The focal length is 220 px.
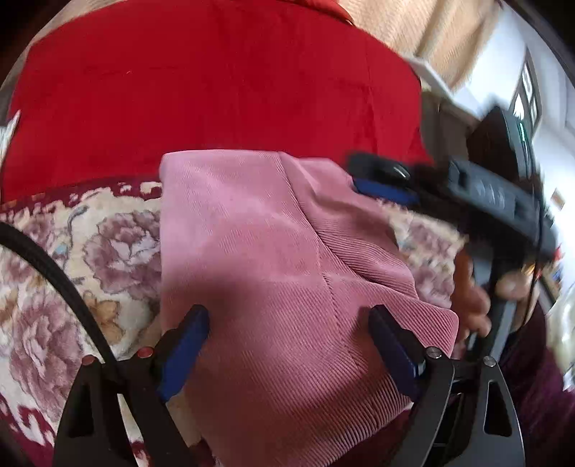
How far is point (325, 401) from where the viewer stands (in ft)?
0.266

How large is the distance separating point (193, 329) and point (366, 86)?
680 millimetres

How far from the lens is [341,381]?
0.087m

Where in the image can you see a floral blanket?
(72, 259)

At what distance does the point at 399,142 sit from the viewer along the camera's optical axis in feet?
1.837

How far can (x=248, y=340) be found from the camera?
0.102 m

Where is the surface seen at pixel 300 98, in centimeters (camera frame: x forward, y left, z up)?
(42.8, -3.3, 34.5)

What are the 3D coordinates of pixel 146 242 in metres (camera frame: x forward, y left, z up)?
(0.231, 0.172, 0.005)

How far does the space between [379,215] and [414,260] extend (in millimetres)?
245

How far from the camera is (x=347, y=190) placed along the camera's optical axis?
7.36 inches

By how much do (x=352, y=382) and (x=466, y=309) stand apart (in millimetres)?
113

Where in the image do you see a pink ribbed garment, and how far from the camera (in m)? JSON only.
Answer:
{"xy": [259, 252], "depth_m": 0.138}

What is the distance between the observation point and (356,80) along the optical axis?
456mm

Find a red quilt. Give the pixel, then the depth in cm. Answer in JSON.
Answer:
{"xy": [216, 89], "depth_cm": 36.2}

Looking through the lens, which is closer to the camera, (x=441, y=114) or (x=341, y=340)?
(x=341, y=340)

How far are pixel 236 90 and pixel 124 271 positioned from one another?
41.3cm

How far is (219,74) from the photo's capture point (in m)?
0.353

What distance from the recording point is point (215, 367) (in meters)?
0.094

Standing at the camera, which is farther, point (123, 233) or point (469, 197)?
point (123, 233)

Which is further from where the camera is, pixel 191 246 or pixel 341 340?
pixel 191 246
